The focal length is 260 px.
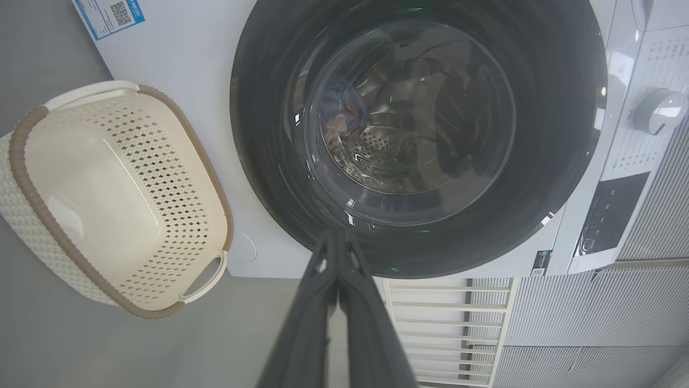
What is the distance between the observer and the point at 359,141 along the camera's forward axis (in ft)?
1.35

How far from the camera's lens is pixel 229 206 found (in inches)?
19.47

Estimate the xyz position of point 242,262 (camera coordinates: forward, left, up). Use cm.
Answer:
(58.2, 22.1, -16.2)

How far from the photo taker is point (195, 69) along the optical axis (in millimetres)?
371

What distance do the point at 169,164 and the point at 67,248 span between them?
21.6cm

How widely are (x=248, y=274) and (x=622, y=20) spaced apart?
28.07 inches

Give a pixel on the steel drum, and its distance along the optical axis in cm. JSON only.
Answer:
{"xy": [376, 156], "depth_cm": 42.1}

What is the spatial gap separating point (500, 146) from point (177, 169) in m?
0.50

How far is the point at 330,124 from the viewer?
0.40 meters

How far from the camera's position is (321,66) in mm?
340

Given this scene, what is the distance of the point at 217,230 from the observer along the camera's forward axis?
0.47 metres

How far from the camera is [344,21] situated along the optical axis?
29.8 cm

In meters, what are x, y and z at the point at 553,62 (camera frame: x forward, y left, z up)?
(0.262, -0.215, 0.129)

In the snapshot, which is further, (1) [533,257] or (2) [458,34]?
(1) [533,257]

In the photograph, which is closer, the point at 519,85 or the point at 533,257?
the point at 519,85

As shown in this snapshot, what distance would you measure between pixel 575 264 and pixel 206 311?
709 mm

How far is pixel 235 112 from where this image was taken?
14.07 inches
